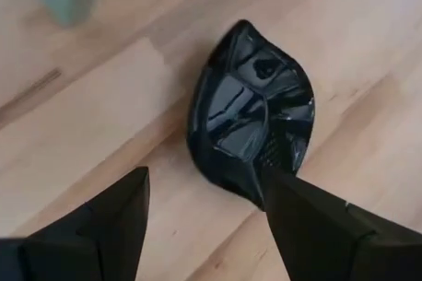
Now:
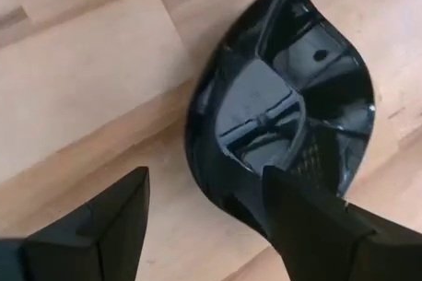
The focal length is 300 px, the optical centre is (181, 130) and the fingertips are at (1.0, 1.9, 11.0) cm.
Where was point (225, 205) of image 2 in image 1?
[222, 183]
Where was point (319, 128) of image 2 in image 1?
[275, 120]
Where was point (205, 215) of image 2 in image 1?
[206, 193]
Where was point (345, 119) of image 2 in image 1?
[292, 113]
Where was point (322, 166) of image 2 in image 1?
[279, 150]
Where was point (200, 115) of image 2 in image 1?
[195, 121]
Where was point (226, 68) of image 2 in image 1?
[209, 83]
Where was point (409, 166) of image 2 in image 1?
[350, 133]
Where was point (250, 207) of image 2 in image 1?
[237, 182]
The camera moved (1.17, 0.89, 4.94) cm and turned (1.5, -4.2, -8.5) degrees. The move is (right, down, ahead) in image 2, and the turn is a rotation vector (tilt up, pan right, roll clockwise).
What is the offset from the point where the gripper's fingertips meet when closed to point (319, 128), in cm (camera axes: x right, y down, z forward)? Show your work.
Same point in image 1: (275, 120)
Lens distortion: small
Without the rotation = (275, 120) rotated by (-1.5, 4.2, 8.5) degrees = (300, 144)
Shift in x = 300 - 319 = -19 px
Pixels from centre = 300 - 181 = 119 px
Depth = (focal length * move right - pixels from centre * move ahead) / shift = (300 * 1.17 - 119 * 4.94) / (-19) = (351 - 587.86) / (-19) = -236.86 / (-19) = 12.5 cm
Right of the camera = (x - centre x) * depth / focal length = (319 - 181) * 12.5 / 300 = 5.8 cm
Down from the camera = (y - centre y) * depth / focal length = (128 - 130) * 12.5 / 300 = -0.1 cm
Offset = (right, down, depth) - fingertips = (5.8, -0.1, 12.5) - (1.0, 1.9, 11.0) = (4.8, -2.0, 1.5) cm
Would closing now pinch that exact spot? no
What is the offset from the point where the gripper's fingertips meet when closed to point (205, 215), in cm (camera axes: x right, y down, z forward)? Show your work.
Same point in image 1: (206, 193)
Lens distortion: small
Without the rotation = (206, 193) rotated by (-1.5, 4.2, 8.5) degrees = (218, 206)
Shift in x = 218 - 205 = 13 px
Pixels from centre = 218 - 181 = 37 px
Depth = (focal length * move right - pixels from centre * move ahead) / shift = (300 * 1.17 - 37 * 4.94) / 13 = (351 - 182.78) / 13 = 168.22 / 13 = 12.9 cm
Right of the camera = (x - centre x) * depth / focal length = (205 - 181) * 12.9 / 300 = 1.0 cm
Down from the camera = (y - centre y) * depth / focal length = (215 - 130) * 12.9 / 300 = 3.7 cm
Offset = (right, down, depth) - fingertips = (1.0, 3.7, 12.9) - (1.0, 1.9, 11.0) = (0.0, 1.8, 1.9) cm
Would closing now pinch that exact spot? no
